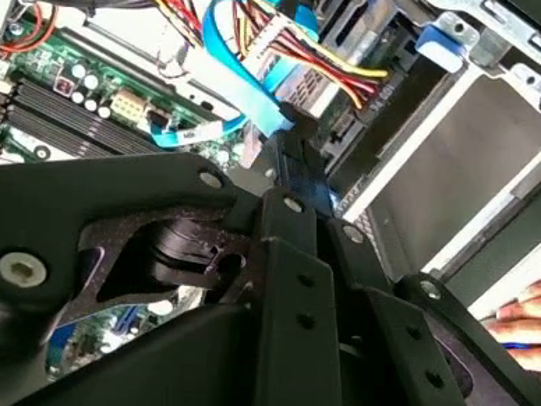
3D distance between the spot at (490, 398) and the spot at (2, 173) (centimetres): 9.6
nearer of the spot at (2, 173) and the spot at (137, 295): spot at (2, 173)
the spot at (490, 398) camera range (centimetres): 10.6
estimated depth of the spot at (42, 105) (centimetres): 34.5
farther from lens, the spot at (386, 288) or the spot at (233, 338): spot at (386, 288)
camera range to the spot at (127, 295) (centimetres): 10.4
